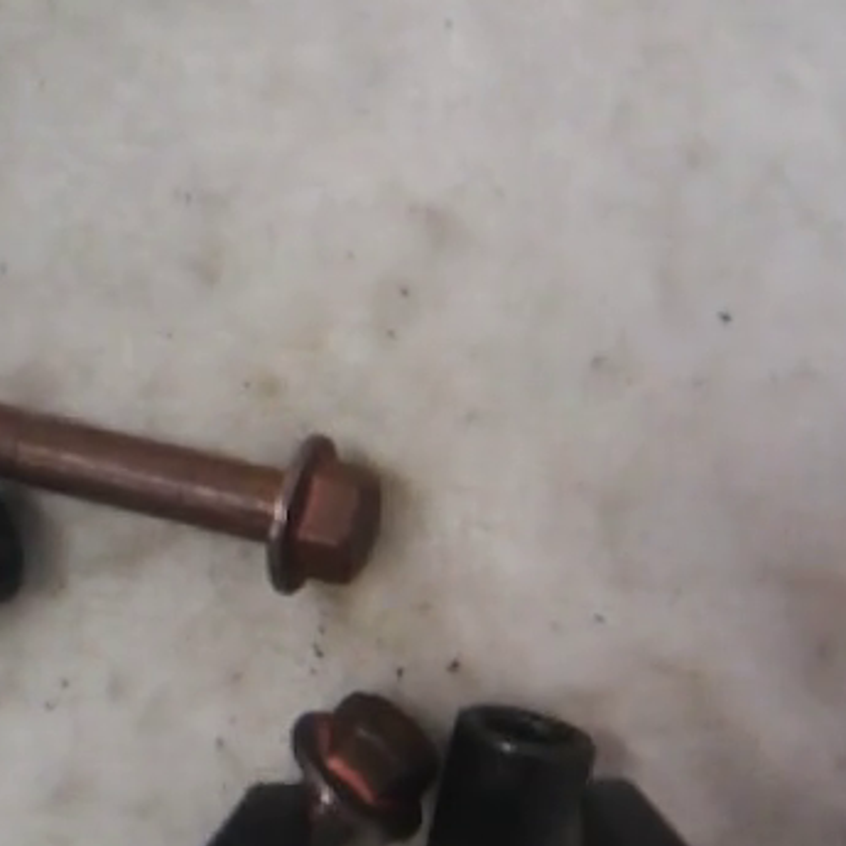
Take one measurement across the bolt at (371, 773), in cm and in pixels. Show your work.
Physical size ≈ 1.8 cm
Edges: (349, 698), (392, 839)
Size in the image = √((392 - 349)² + (839 - 698)²) = 147 px
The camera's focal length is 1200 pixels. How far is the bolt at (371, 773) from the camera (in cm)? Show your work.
Distance = focal length · physical size / size in the image = 1200 · 1.8 / 147 = 14.7 cm
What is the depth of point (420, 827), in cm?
15.1
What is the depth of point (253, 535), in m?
0.147
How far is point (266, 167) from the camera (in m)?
0.153
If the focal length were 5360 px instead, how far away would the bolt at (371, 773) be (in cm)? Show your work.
Distance = focal length · physical size / size in the image = 5360 · 1.8 / 147 = 65.6 cm
